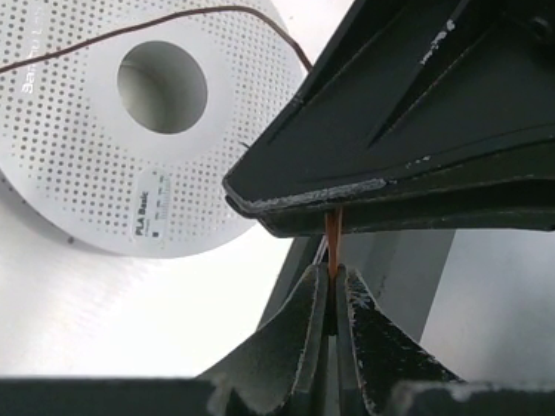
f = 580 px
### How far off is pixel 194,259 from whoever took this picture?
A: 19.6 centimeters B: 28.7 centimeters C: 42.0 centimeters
C

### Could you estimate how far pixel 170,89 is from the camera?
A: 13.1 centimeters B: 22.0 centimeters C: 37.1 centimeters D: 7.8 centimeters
C

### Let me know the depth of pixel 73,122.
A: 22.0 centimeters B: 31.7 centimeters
B

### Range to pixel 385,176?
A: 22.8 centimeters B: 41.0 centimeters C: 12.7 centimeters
C

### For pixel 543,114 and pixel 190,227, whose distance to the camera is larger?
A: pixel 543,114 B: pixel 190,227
B

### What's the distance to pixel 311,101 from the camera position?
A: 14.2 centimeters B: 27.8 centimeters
A

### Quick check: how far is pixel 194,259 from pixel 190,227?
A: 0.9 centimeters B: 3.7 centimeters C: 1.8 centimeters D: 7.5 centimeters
D

